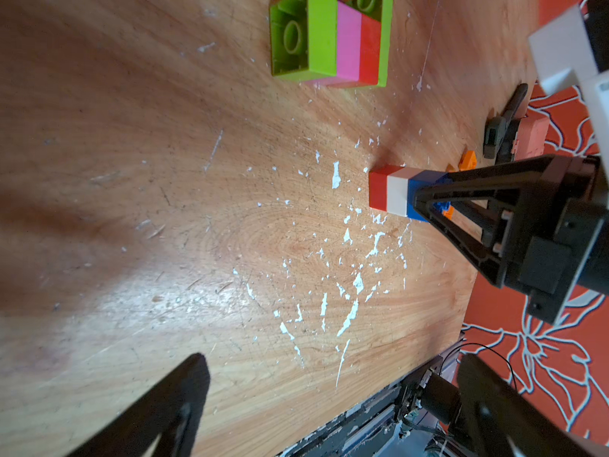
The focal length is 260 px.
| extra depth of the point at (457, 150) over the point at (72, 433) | 220 mm |
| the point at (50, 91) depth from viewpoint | 96 mm |
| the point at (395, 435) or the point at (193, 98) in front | The point at (193, 98) |
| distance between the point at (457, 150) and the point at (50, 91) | 404 mm |
